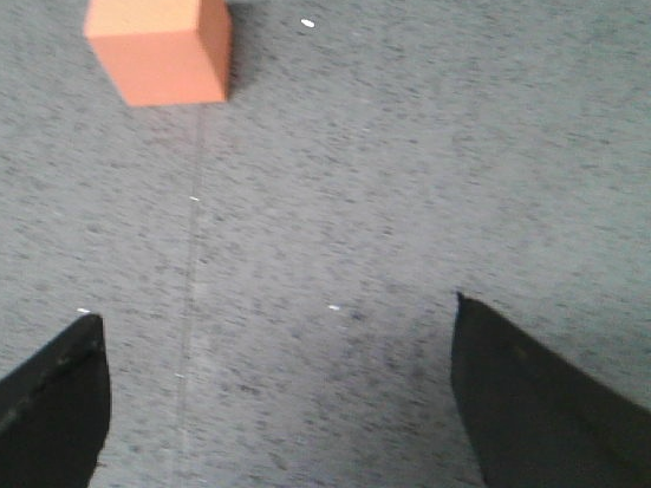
Q: Aligning with the orange cube seen at (158,20). Lateral correction? Vertical correction?
a) left: 6 cm / up: 5 cm b) right: 6 cm / down: 5 cm c) right: 6 cm / up: 5 cm d) left: 6 cm / down: 5 cm
A: a) left: 6 cm / up: 5 cm
Q: Robot, how far forward along the approach axis is the orange cube seen at (158,20) from your fingertips?
a) 33 cm b) 13 cm c) 52 cm d) 21 cm
A: d) 21 cm
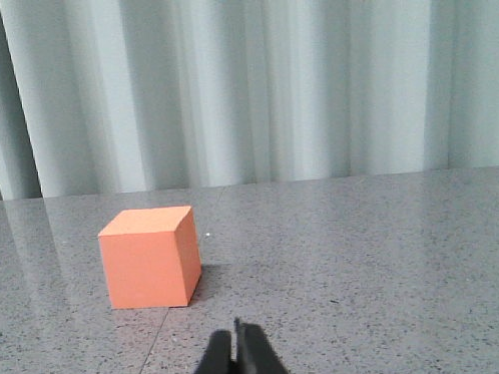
Q: Robot, how far forward along the approach axis is the orange cube seen at (147,245) from your fingertips?
a) 16 cm b) 24 cm c) 8 cm d) 11 cm
A: b) 24 cm
